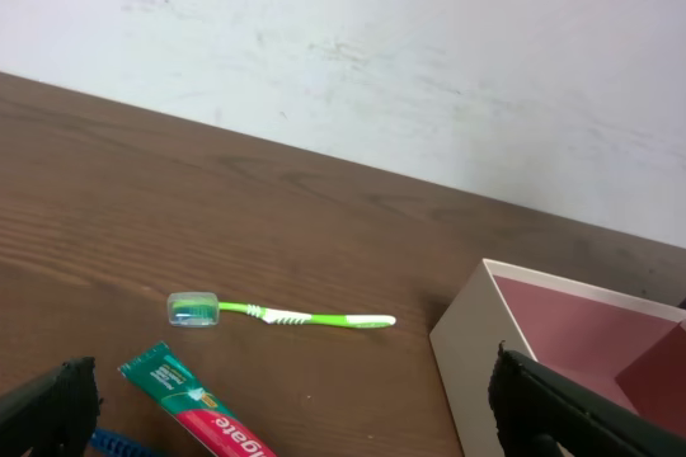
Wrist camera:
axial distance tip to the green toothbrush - 18.0 centimetres
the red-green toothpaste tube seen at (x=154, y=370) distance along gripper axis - 12.2 centimetres
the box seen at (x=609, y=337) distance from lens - 34.9 centimetres
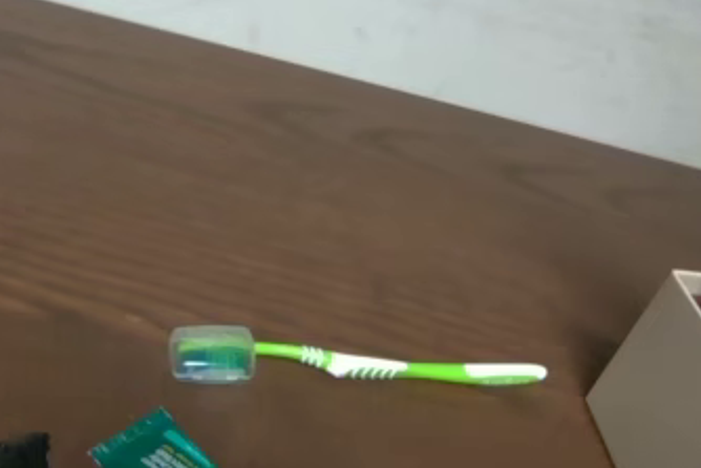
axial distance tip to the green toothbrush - 17.8 centimetres
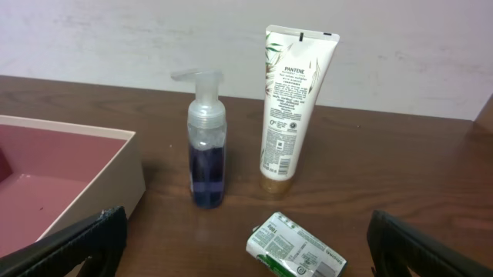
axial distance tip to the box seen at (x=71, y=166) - 20.1 centimetres
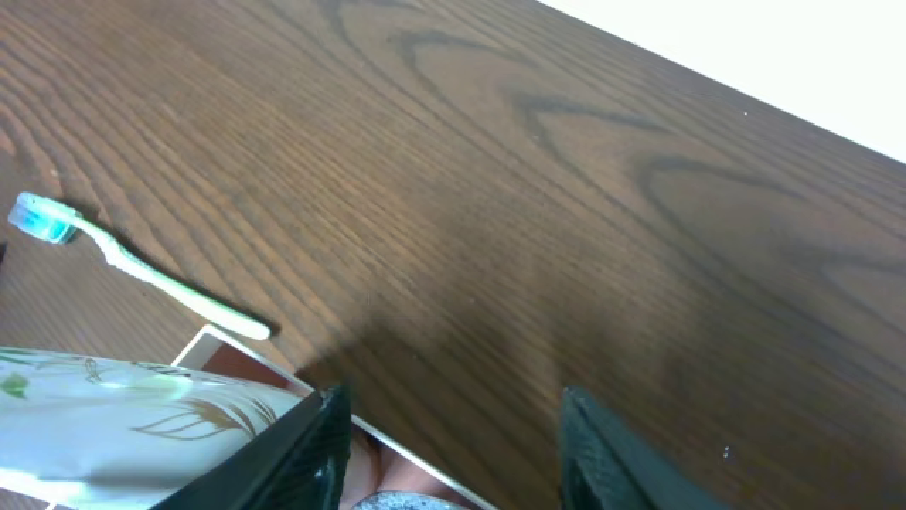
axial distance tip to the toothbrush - 19.1 centimetres
